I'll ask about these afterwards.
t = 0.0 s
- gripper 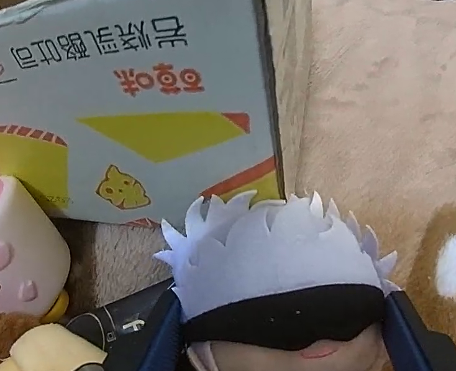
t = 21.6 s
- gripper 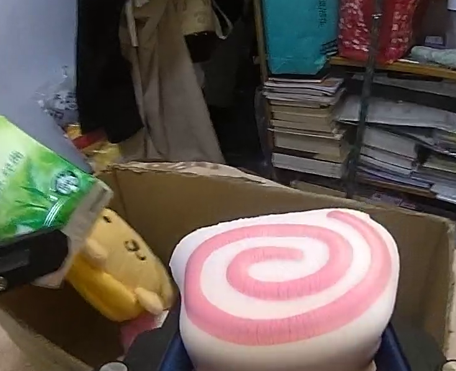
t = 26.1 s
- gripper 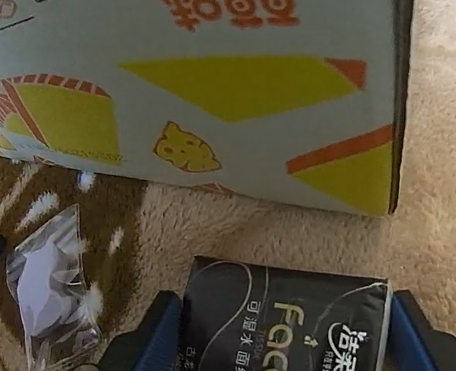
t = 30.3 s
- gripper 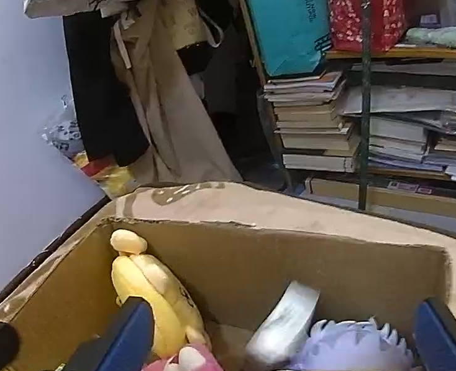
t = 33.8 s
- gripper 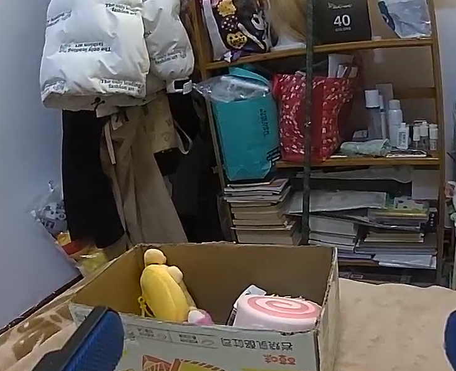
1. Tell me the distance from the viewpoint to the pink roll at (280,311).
About 29.2 centimeters
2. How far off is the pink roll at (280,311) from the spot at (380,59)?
About 107.4 centimeters
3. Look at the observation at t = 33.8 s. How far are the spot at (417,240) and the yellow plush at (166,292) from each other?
About 87.7 centimeters
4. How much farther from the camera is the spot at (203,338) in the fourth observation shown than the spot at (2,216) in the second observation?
9.7 centimeters
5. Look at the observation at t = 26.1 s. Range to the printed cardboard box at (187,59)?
About 7.7 centimeters
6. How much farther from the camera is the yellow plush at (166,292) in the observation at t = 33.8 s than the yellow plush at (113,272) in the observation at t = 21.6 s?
19.7 centimeters
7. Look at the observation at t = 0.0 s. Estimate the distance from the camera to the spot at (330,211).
About 11.5 centimeters
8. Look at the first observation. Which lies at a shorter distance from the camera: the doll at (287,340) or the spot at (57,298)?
The doll at (287,340)
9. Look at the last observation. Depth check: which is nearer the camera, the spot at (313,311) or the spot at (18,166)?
The spot at (313,311)
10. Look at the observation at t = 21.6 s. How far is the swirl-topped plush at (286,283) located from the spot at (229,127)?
About 110.0 centimeters
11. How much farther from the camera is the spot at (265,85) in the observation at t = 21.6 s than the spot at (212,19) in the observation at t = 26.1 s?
90.5 centimeters
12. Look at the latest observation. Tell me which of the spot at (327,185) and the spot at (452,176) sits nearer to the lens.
The spot at (452,176)
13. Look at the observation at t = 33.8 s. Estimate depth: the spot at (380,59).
About 112.6 centimeters
